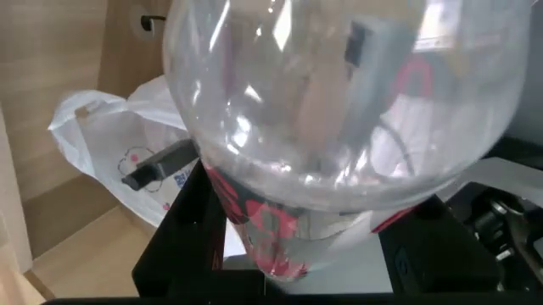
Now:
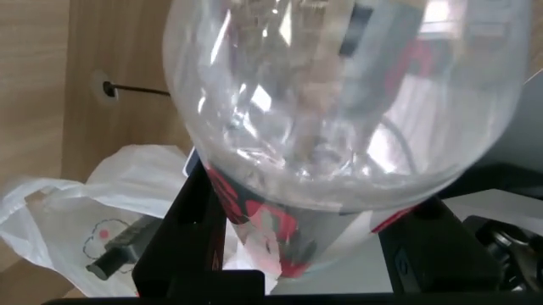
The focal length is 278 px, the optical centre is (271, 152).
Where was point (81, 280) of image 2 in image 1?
[118, 190]
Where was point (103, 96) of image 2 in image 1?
[140, 30]
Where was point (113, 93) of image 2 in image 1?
[149, 27]
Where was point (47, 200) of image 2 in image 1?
[92, 116]
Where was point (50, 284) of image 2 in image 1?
[81, 210]
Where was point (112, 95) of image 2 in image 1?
[148, 29]
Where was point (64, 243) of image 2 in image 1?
[103, 158]
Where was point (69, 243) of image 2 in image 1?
[107, 159]
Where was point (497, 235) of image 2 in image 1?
[494, 204]
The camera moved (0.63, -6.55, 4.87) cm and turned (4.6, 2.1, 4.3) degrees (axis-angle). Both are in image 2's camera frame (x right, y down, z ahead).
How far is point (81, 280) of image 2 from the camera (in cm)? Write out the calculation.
In image 1: (118, 190)
Lens distortion: small
Corrected for the turn = (118, 190) rotated by (-4.6, -2.1, -4.3) degrees = (106, 226)
Parallax in y = 226 − 280 = -54 px
Pixels from centre = 226 − 152 = 74 px
Depth = (focal length × move down − pixels from centre × move ahead) / parallax = (278 × (-6.55) − 74 × 4.87) / (-54) = (-1820.9 − 360.38) / (-54) = -2181.28 / (-54) = 40.4 cm
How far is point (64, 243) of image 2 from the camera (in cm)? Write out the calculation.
In image 1: (103, 158)
Lens distortion: small
Corrected for the turn = (103, 158) rotated by (-4.6, -2.1, -4.3) degrees = (89, 194)
Parallax in y = 194 − 243 = -49 px
Pixels from centre = 194 − 152 = 42 px
Depth = (focal length × move down − pixels from centre × move ahead) / parallax = (278 × (-6.55) − 42 × 4.87) / (-49) = (-1820.9 − 204.54) / (-49) = -2025.44 / (-49) = 41.3 cm
